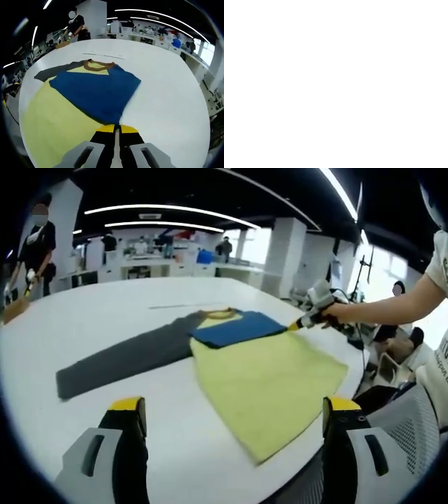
* **the blue sleeve at pixel <231, 329> camera distance (inches):** 16.3
* **the brown collar at pixel <219, 313> observed depth (inches):** 20.2
* **proximity winner the grey sleeve at pixel <119, 361> vs pixel <308, 258>:** grey sleeve at pixel <119, 361>
* **pixel <349, 363> depth from viewpoint (inches):** 14.0
* **far object pixel <309, 408> vs pixel <209, 316>:** pixel <209, 316>
* **pixel <310, 226> range from camera (inches):** 133.5
